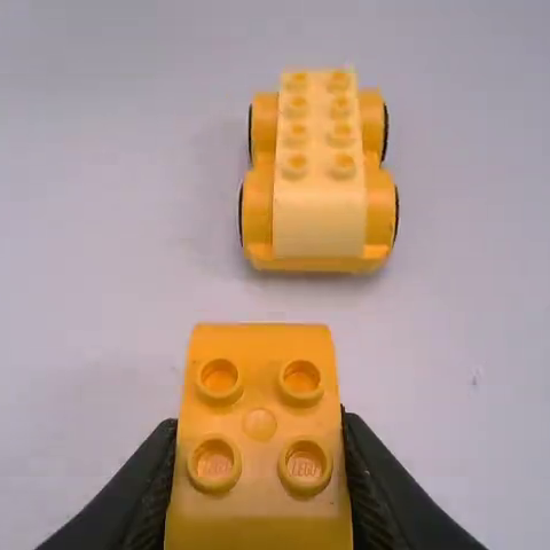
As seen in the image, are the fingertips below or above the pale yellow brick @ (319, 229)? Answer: Below.
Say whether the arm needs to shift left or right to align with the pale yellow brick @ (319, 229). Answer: Right.
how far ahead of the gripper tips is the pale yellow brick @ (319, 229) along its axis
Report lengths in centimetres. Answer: Roughly 7.6 cm.
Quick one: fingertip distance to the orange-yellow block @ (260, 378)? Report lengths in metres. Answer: Roughly 0.015 m.
